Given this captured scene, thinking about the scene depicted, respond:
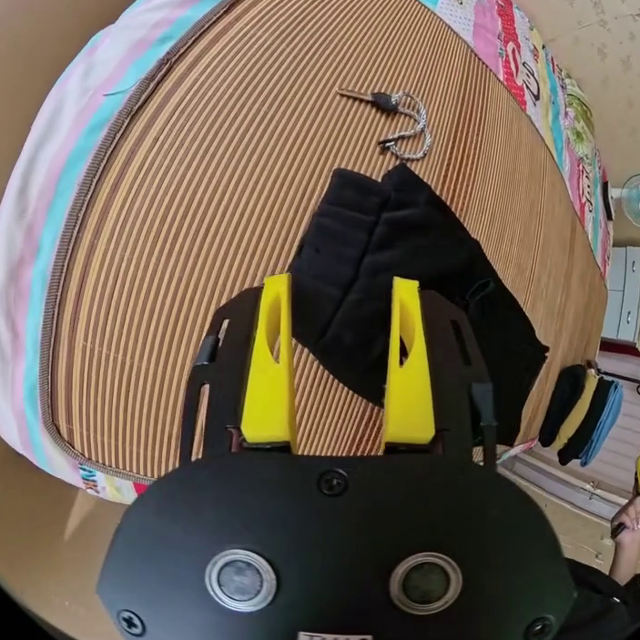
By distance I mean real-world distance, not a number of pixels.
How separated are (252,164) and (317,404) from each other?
0.264m

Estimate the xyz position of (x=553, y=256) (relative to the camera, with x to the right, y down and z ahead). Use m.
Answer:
(0.632, -0.151, 0.498)

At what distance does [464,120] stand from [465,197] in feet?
0.466

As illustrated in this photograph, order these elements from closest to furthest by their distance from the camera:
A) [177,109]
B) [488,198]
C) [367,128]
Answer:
[177,109] < [367,128] < [488,198]

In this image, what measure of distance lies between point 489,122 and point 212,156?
0.486 metres

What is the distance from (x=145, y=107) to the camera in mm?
154

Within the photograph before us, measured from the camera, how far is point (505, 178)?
14.06 inches

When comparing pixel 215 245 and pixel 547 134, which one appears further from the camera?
pixel 547 134

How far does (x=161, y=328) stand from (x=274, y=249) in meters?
0.130

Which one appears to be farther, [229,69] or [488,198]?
[488,198]

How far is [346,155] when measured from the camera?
244mm

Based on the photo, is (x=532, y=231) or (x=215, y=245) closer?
(x=215, y=245)

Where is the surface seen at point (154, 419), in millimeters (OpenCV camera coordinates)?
(-169, 105, 225)

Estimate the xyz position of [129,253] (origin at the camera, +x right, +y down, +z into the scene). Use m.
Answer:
(-0.171, -0.052, 0.190)

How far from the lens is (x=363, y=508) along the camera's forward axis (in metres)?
0.048

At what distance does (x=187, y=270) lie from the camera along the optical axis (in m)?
0.213

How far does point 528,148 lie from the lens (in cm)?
37.9

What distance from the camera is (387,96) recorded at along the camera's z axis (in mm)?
233

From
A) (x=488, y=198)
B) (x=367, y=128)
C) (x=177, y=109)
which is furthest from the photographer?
(x=488, y=198)

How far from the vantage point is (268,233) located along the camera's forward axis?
23.3cm

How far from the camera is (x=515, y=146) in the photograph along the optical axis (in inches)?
14.07

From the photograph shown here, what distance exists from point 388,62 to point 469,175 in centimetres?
21.5

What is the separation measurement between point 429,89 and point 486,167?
169 mm
